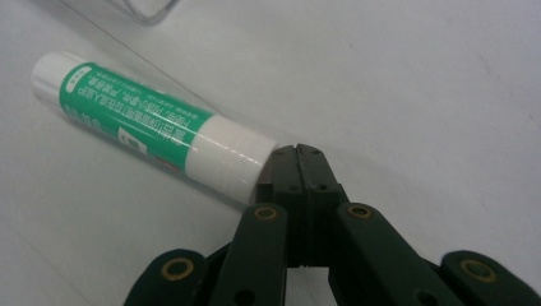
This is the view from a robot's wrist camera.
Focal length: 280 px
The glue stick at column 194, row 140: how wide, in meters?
0.026 meters
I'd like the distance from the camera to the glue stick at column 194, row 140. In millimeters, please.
106 millimeters
